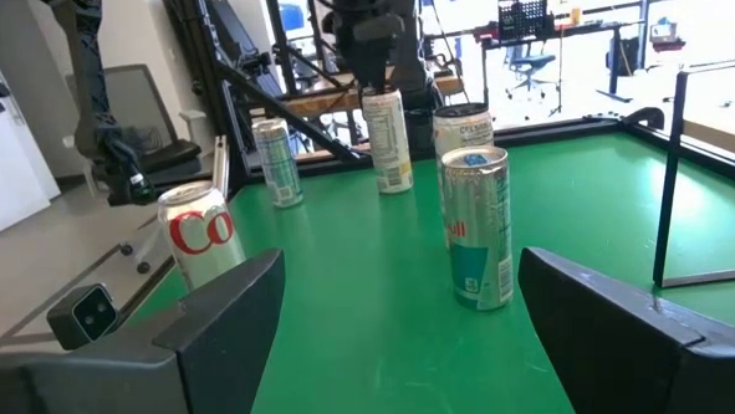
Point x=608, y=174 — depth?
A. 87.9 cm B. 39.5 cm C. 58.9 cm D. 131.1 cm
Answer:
C
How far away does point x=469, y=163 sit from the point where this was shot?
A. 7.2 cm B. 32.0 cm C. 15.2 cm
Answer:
B
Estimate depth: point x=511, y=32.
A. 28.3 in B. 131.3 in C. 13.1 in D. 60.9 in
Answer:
B
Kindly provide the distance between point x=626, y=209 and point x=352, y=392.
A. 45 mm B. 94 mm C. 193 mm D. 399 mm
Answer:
D
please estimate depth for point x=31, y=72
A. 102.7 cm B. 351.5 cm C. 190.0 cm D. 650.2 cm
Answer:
B
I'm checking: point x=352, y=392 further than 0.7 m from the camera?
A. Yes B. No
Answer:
B
